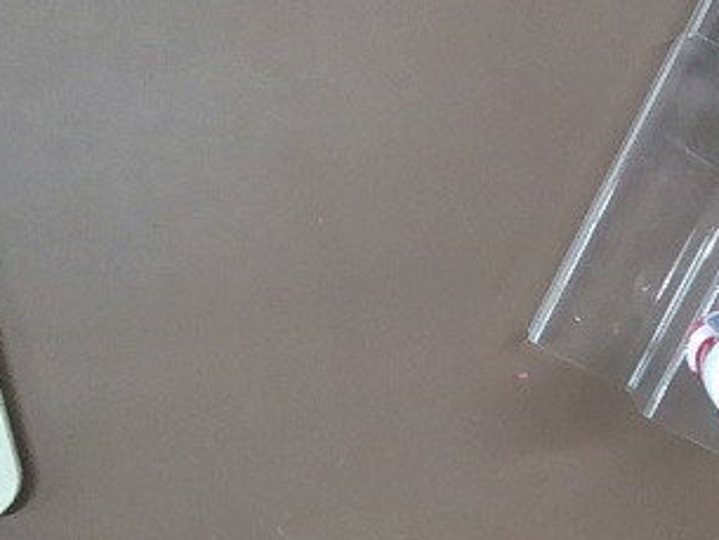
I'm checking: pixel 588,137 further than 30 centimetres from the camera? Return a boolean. True
